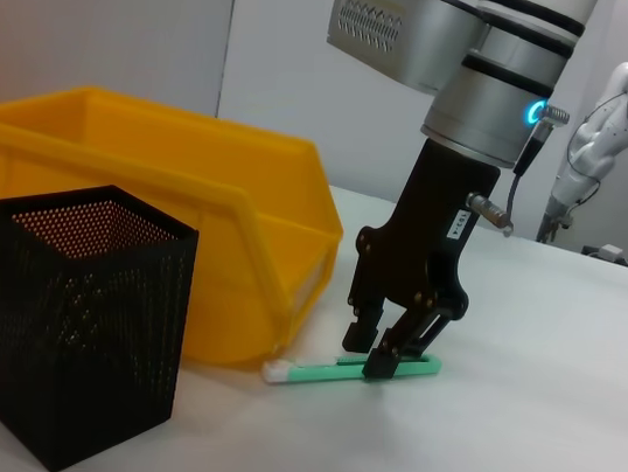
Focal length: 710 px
pixel (25, 43) depth from viewpoint: 50 centimeters
pixel (305, 1) depth from viewpoint: 80 centimeters
pixel (306, 16) depth from viewpoint: 81 centimeters
pixel (173, 199) depth from viewpoint: 39 centimeters
